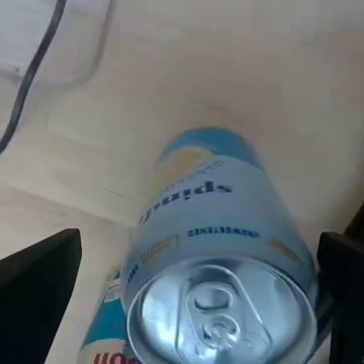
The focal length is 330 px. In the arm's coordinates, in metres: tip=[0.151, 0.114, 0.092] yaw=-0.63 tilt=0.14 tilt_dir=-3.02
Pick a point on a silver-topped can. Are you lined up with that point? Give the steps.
Silver-topped can: pixel (214, 268)
Where the gripper would land: (203, 239)
Offset right in the image: about 0.003 m
Offset up in the image: about 0.002 m
Image right, in the arm's axes = (cos(yaw), sin(yaw)) = (cos(-0.63), sin(-0.63)) = (0.808, -0.589)
Image up, in the arm's axes = (-sin(yaw), cos(yaw)) = (0.589, 0.808)
Move = offset right * image right + offset up * image up = 0.003 * (0.808, -0.589) + 0.002 * (0.589, 0.808) = (0.004, 0.000) m
Target = tip + move = (0.151, 0.114) + (0.004, 0.000) = (0.155, 0.114) m
Distance to move = sqrt(0.004^2 + 0.000^2) = 0.004 m
Lined up (within 0.02 m)? 0.004 < 0.02, so yes
